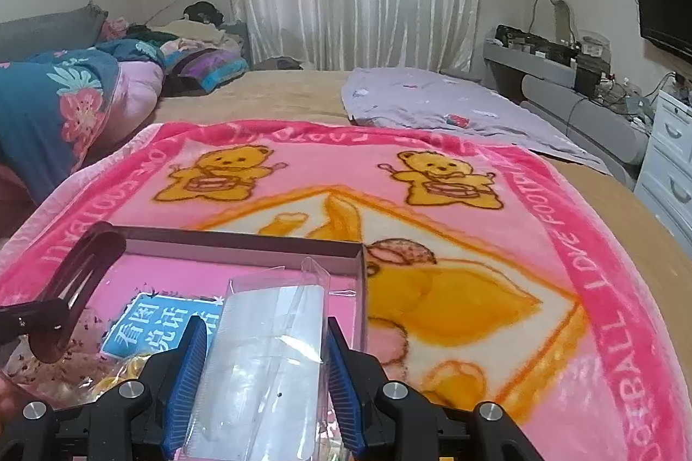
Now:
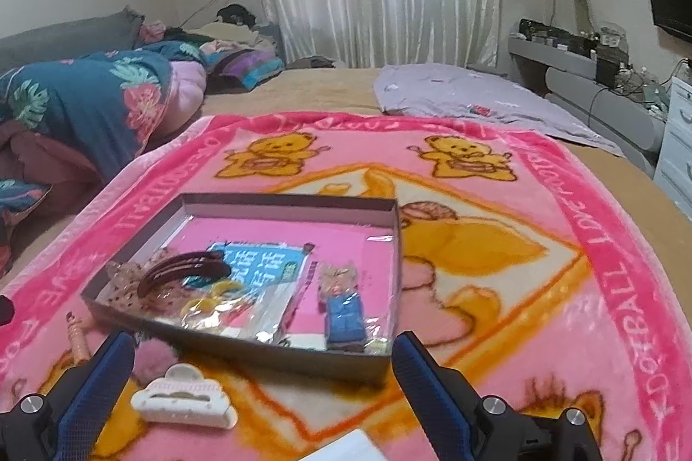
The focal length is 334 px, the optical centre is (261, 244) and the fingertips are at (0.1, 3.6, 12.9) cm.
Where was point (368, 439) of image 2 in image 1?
out of view
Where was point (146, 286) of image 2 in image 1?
[59, 350]
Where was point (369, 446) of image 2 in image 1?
out of view
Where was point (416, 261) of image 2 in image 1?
[384, 326]
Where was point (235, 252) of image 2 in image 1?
[162, 308]
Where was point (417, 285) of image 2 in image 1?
[385, 360]
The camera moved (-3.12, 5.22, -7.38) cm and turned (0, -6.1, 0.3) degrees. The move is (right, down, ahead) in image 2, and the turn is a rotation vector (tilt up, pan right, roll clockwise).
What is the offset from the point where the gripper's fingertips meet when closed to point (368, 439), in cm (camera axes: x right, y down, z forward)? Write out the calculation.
Same point in image 1: out of view, so can't triangulate
Depth by eye: about 18.4 cm
Right of the camera: about 7.0 cm
Down from the camera: about 12.9 cm
Offset = (right, down, depth) - fingertips = (7.0, 12.9, 18.4) - (0.1, 3.6, 12.9) = (6.9, 9.3, 5.5) cm
Between the fingers? no
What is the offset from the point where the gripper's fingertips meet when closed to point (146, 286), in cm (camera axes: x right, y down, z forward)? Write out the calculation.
Same point in image 1: (59, 350)
Lens distortion: too large to triangulate
Depth by eye: about 30.7 cm
Right of the camera: about -11.1 cm
Down from the camera: about 4.1 cm
Offset = (right, down, depth) - fingertips = (-11.1, 4.1, 30.7) - (0.1, 3.6, 12.9) = (-11.2, 0.5, 17.8) cm
Between the fingers? no
